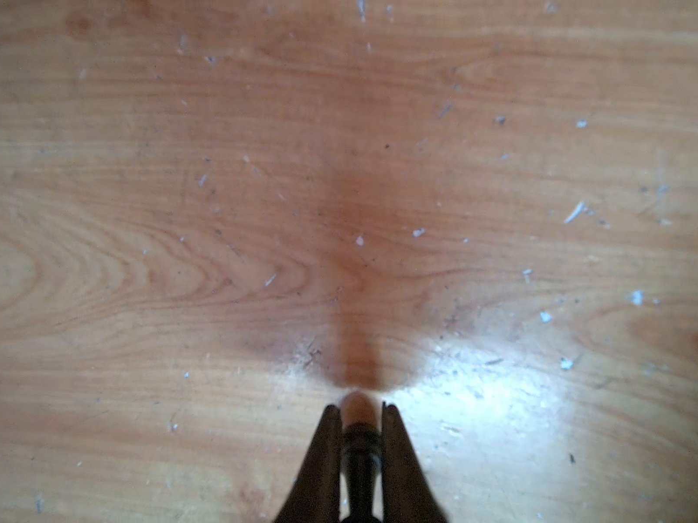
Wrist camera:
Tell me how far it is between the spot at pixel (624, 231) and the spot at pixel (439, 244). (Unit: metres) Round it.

Taking depth into account, the spot at pixel (624, 231) and the spot at pixel (439, 244) are 0.05 m apart.

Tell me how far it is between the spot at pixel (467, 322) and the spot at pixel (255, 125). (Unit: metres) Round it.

Taking depth into account, the spot at pixel (467, 322) and the spot at pixel (255, 125) are 0.09 m apart.

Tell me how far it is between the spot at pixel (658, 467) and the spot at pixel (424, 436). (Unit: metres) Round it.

Taking depth into account, the spot at pixel (658, 467) and the spot at pixel (424, 436) are 0.08 m apart.

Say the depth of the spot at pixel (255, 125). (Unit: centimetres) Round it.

The spot at pixel (255, 125) appears at a camera distance of 9 cm.

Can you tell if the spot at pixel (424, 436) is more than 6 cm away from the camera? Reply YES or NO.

YES.

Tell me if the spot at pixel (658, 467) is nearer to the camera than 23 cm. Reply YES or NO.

YES.

